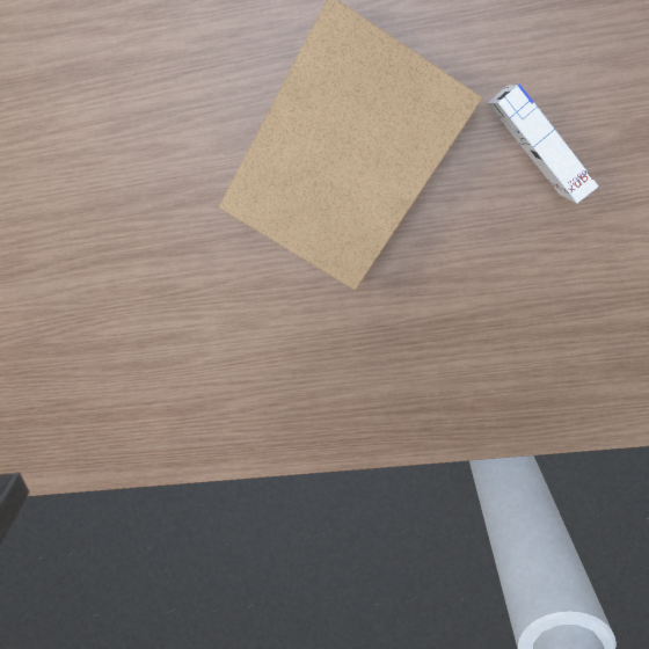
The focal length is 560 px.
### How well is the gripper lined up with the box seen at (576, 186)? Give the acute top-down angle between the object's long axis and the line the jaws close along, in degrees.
48

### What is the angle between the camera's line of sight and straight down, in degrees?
22

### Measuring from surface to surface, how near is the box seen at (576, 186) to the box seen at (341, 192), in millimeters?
10

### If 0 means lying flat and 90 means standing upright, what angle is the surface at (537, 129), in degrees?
0

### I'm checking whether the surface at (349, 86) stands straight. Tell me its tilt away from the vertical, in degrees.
90

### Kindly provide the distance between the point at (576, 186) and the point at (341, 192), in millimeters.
154

